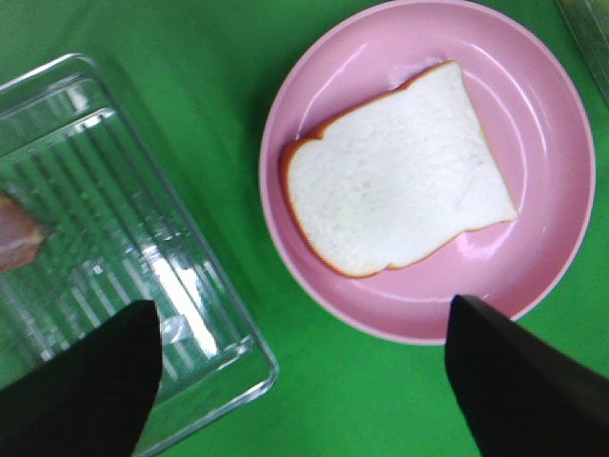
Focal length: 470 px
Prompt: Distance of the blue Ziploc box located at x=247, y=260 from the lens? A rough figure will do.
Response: Not in the image

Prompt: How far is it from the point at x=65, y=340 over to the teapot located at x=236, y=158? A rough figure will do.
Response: Not in this picture

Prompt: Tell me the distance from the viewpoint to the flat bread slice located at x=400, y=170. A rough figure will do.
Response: Around 0.28 m

